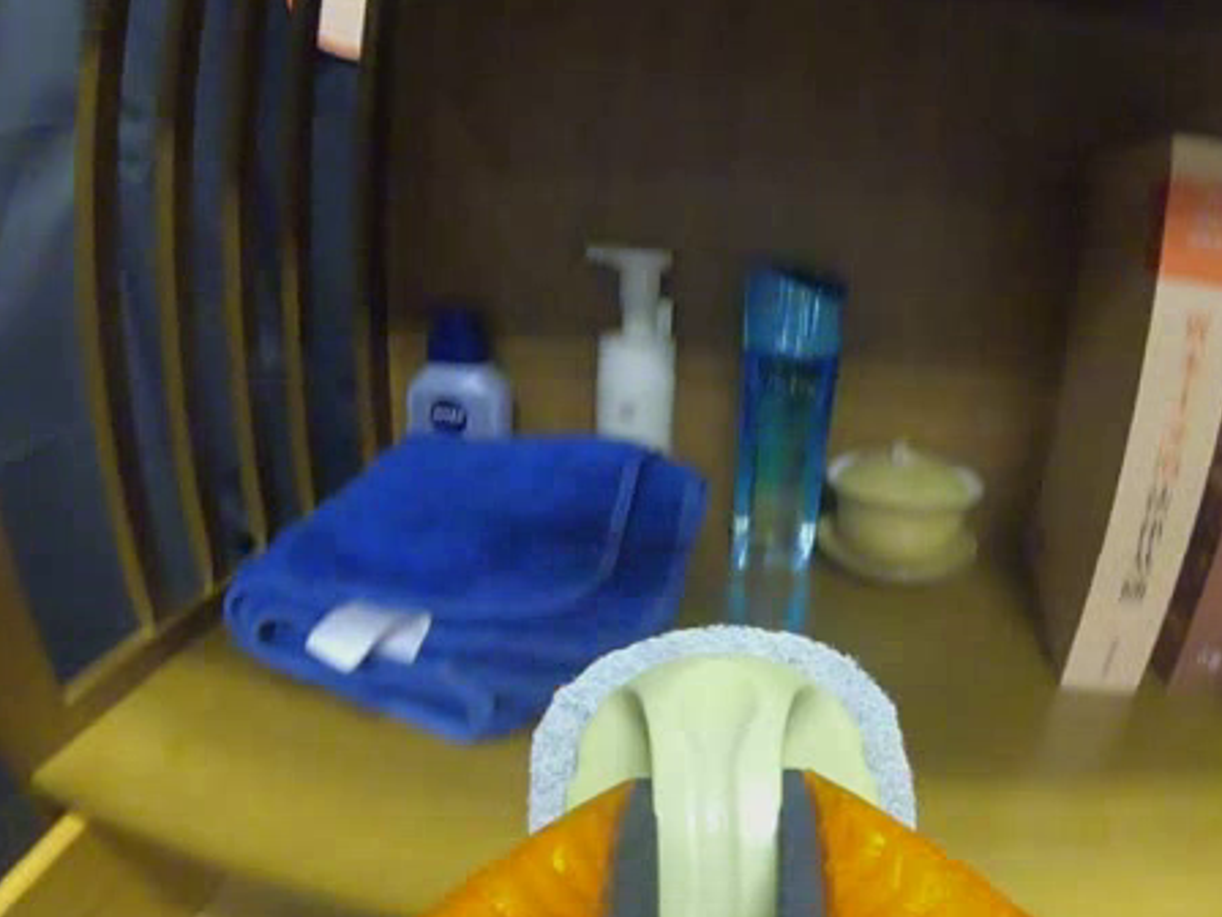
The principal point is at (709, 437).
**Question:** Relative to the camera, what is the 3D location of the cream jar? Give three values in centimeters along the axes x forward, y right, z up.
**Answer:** (45.7, 10.0, -4.1)

